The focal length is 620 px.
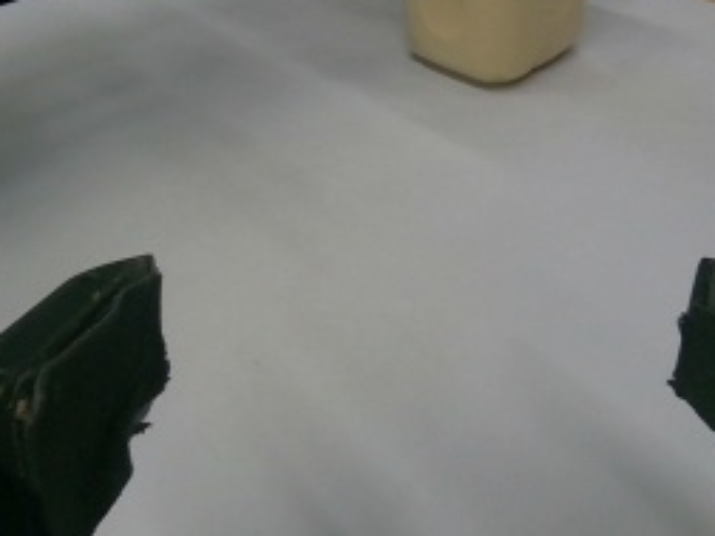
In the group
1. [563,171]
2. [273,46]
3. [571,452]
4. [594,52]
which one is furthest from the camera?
[273,46]

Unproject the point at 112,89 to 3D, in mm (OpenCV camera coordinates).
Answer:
(-151, -110, 374)

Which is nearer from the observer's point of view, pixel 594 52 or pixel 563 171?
pixel 563 171

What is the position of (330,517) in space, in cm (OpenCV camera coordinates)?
(-0.8, 7.1, 17.7)

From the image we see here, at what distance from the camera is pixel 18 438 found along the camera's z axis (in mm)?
61

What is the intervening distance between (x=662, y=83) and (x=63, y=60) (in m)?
0.373

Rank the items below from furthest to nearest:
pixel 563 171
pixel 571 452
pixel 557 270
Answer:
1. pixel 563 171
2. pixel 557 270
3. pixel 571 452

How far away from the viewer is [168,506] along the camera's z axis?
0.602ft

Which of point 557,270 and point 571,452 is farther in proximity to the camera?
point 557,270

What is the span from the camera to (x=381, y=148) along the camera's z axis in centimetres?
30.3

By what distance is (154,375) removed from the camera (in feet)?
0.288

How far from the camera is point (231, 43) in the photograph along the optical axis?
40.4 cm

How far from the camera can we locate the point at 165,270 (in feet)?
0.840

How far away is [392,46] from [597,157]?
158 mm

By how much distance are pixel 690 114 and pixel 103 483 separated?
314 mm

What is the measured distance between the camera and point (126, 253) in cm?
26.6

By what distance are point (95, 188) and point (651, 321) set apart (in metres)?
0.254

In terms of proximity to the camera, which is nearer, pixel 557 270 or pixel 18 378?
pixel 18 378

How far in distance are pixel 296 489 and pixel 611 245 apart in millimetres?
151

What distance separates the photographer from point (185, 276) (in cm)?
25.2

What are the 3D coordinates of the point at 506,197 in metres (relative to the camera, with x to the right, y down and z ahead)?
(0.065, -0.031, 0.268)

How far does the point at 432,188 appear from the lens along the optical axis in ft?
0.910

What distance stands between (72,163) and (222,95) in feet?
0.300
